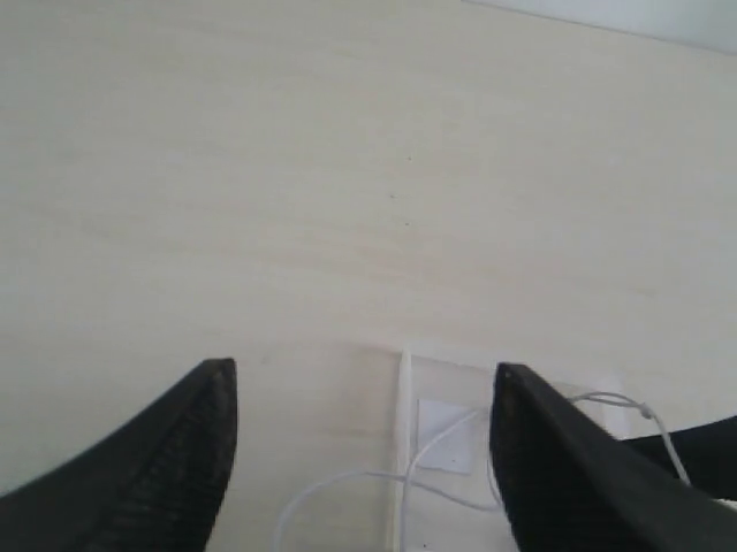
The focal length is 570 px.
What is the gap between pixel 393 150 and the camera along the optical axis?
380 mm

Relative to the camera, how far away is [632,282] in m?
0.352

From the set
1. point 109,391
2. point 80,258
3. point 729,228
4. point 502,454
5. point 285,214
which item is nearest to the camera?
point 502,454

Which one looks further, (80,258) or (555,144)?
(555,144)

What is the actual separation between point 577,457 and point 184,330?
230 millimetres

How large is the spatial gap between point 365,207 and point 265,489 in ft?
0.556

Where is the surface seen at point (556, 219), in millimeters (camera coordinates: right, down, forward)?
(124, -20, 372)

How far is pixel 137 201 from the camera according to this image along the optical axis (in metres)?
0.316

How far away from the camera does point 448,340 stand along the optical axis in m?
0.303

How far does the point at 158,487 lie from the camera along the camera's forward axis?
7.8cm

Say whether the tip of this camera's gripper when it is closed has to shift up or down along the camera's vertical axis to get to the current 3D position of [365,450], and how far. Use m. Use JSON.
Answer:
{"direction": "down", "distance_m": 0.060}

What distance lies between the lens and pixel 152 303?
0.284m

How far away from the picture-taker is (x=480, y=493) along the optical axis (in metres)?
0.260

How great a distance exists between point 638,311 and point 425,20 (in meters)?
0.290

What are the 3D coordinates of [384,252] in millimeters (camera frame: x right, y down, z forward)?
(10, 1, 329)

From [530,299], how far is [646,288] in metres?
0.081

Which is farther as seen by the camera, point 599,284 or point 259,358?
point 599,284

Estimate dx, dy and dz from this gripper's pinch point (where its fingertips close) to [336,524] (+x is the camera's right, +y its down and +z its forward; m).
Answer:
(-0.014, 0.085, 0.122)

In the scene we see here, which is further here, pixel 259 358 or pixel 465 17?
pixel 465 17

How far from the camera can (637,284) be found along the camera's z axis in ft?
1.155

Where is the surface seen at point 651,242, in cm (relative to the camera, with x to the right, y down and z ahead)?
(18.7, -0.5, 37.6)

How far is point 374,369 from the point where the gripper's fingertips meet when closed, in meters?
0.169

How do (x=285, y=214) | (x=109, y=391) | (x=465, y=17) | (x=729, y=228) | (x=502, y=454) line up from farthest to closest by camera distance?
1. (x=465, y=17)
2. (x=729, y=228)
3. (x=285, y=214)
4. (x=109, y=391)
5. (x=502, y=454)

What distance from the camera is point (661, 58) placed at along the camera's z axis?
20.19 inches

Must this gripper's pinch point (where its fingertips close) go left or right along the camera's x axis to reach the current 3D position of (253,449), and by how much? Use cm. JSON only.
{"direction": "left", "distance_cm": 5.2}

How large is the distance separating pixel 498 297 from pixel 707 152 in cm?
24.6
